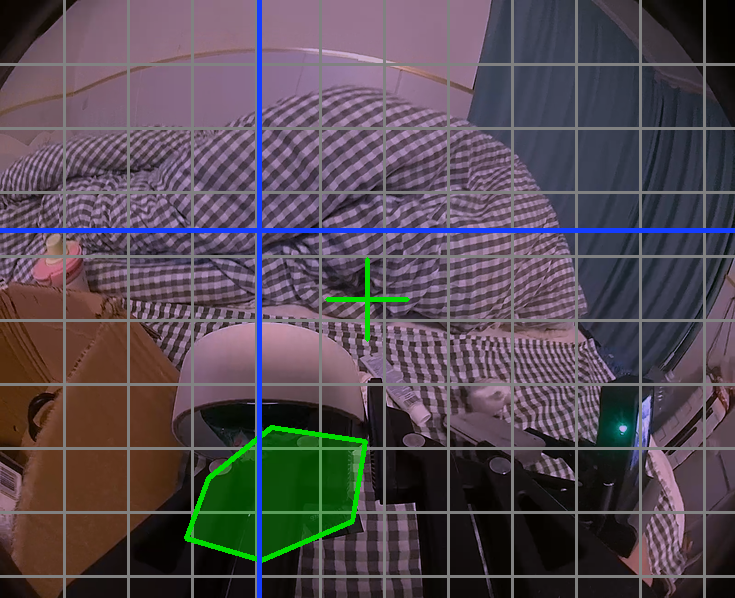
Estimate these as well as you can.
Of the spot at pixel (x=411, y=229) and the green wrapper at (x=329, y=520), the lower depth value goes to the green wrapper at (x=329, y=520).
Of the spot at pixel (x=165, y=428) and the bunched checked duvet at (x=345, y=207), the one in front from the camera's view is the spot at pixel (x=165, y=428).
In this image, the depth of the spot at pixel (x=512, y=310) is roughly 42.8 centimeters.
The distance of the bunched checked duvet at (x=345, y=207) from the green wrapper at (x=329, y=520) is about 34.5 centimeters.
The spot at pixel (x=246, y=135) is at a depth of 27.6 centimeters.
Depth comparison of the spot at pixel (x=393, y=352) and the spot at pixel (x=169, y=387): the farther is the spot at pixel (x=393, y=352).
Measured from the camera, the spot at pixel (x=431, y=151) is 32.8 centimeters away.
